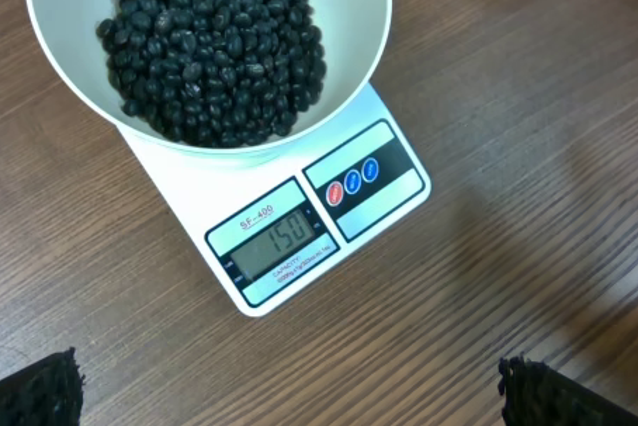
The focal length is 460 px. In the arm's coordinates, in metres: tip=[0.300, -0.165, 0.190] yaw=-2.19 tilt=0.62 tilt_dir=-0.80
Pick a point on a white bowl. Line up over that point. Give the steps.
White bowl: pixel (366, 49)
Where the gripper would land: (262, 318)
Gap right in the image ≈ 0.047 m
Gap up in the image ≈ 0.139 m
Image right, in the arm's axes = (cos(yaw), sin(yaw)) = (cos(-2.19), sin(-2.19)) = (-0.580, -0.814)
Image up, in the arm's axes = (-sin(yaw), cos(yaw)) = (0.814, -0.580)
Move = gap right × image right + gap up × image up = 0.047 × (-0.580, -0.814) + 0.139 × (0.814, -0.580) = (0.086, -0.119) m
Goal = tip + move = (0.300, -0.165) + (0.086, -0.119) = (0.386, -0.284) m
Length of the move = √(0.086² + (-0.119)²) = 0.147 m
Lined up before moving (within 0.02 m)? 0.147 ≥ 0.02, so no
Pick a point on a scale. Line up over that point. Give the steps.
Scale: pixel (406, 189)
Where the gripper would land: (262, 318)
Gap right in the image ≈ 0.094 m
Gap up in the image ≈ 0.084 m
Image right, in the arm's axes = (cos(yaw), sin(yaw)) = (cos(-2.19), sin(-2.19)) = (-0.580, -0.814)
Image up, in the arm's axes = (-sin(yaw), cos(yaw)) = (0.814, -0.580)
Move = gap right × image right + gap up × image up = 0.094 × (-0.580, -0.814) + 0.084 × (0.814, -0.580) = (0.014, -0.125) m
Goal = tip + move = (0.300, -0.165) + (0.014, -0.125) = (0.314, -0.290) m
Length of the move = √(0.014² + (-0.125)²) = 0.126 m
Lined up before moving (within 0.02 m)? 0.126 ≥ 0.02, so no
